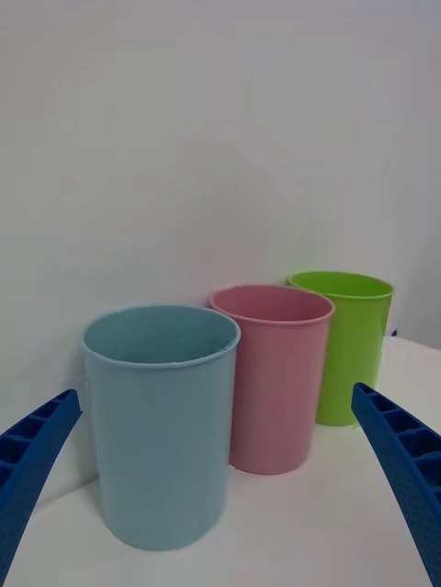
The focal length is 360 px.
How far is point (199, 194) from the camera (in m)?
0.468
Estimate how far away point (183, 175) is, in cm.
44.7
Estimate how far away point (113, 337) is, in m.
0.420
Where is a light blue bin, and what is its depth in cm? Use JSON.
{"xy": [163, 398], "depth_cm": 31.8}
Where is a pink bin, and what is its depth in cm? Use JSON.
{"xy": [282, 347], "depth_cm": 42.0}
